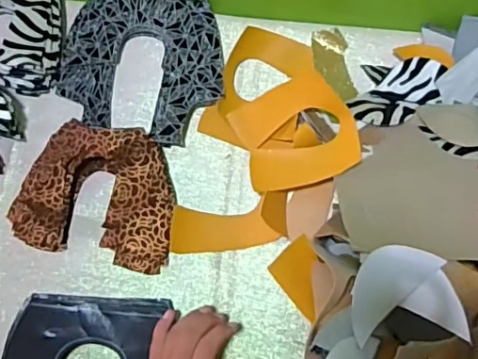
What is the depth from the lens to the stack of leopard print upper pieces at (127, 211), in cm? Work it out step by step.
Edges: (11, 204), (170, 241)
Actual span parallel to the image plane ≈ 18.0 cm
Span in the image = √((170 − 11)² + (241 − 204)²) = 163 px
Focal length ≈ 540 px
Distance from the camera = focal length × actual span ÷ span in the image = 540 × 18.0 ÷ 163 = 59.6 cm
